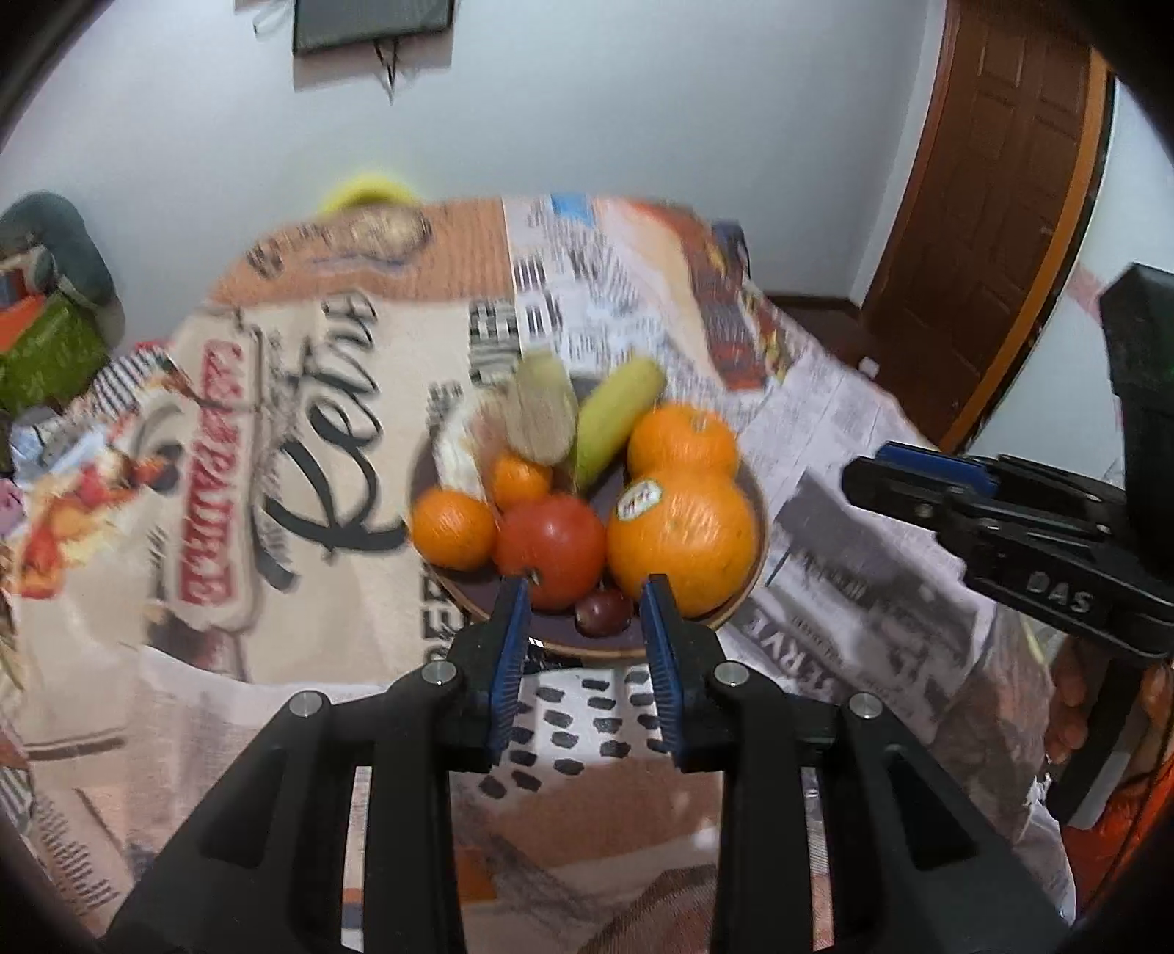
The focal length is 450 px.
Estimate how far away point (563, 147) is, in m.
1.04
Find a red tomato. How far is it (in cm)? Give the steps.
Position in the image: (551, 547)
Endpoints: (512, 506), (594, 589)
Size in the image = √((594 − 512)² + (589 − 506)²) = 117 px
Actual size ≈ 4.8 cm
Depth = focal length × actual size ÷ size in the image = 450 × 4.8 ÷ 117 = 18.5 cm
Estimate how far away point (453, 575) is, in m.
0.19
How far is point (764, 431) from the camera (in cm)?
30.7
